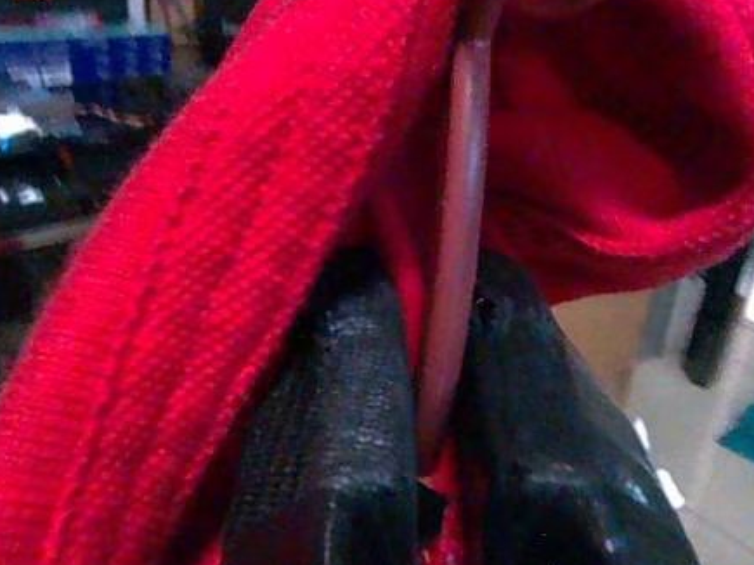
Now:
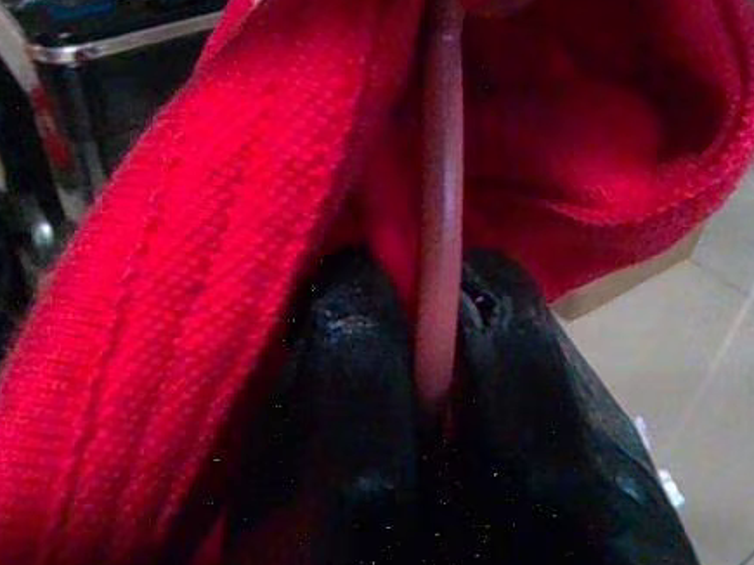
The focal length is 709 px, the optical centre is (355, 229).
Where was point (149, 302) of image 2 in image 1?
moved
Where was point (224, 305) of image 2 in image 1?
moved
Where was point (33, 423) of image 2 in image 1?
on the gripper
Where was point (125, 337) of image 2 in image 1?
moved
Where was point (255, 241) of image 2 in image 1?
moved
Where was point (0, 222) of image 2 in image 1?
out of view
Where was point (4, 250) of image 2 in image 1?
out of view
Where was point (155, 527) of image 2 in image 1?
on the gripper
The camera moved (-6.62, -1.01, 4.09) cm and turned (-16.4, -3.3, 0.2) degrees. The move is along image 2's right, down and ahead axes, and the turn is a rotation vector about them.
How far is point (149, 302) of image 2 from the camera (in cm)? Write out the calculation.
In image 1: it moved, so can't triangulate
Depth ≈ 6.3 cm
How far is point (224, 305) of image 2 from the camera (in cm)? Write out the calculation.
In image 1: it moved, so can't triangulate
Depth ≈ 6.5 cm
